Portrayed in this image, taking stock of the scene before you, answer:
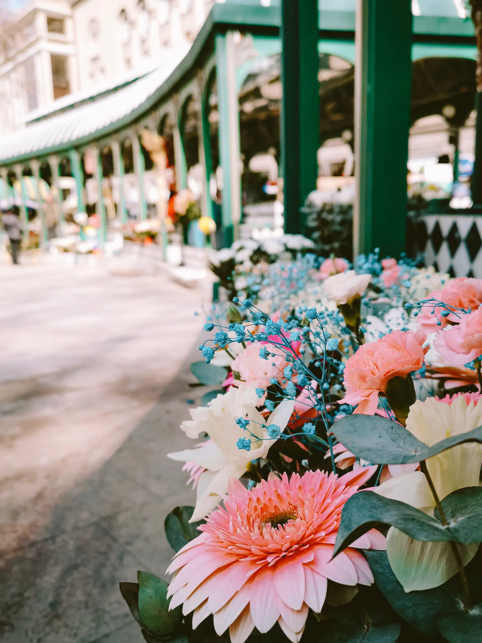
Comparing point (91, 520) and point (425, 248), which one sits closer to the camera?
point (91, 520)

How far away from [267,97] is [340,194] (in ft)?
24.5

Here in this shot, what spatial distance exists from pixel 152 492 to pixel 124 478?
0.22m

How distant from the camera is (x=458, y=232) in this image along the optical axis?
10.3 feet

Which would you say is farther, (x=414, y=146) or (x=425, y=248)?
(x=414, y=146)

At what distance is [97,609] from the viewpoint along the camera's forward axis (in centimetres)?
147

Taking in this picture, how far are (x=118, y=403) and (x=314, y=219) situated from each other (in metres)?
2.08

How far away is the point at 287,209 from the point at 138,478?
2.83 meters

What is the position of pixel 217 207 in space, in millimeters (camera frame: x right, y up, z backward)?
(-505, 2419, -10633)

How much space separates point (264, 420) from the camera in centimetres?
82

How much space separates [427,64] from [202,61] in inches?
148

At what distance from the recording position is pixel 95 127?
14328mm

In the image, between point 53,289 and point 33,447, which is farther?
point 53,289

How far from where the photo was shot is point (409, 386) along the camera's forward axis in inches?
24.9

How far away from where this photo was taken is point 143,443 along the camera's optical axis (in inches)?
106

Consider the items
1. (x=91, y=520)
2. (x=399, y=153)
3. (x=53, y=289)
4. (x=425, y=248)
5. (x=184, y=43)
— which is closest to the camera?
(x=91, y=520)

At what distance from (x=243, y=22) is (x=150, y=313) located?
3.71 metres

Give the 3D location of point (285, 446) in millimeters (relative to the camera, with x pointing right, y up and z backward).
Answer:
(73, -205, -822)

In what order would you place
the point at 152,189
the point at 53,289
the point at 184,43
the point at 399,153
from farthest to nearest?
the point at 184,43 → the point at 152,189 → the point at 53,289 → the point at 399,153

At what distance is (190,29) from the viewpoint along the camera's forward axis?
23.0m

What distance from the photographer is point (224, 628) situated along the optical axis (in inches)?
19.8

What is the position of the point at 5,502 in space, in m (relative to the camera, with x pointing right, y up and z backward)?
(-1.00, -0.76, -2.12)

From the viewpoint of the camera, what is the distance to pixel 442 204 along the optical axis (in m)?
4.09
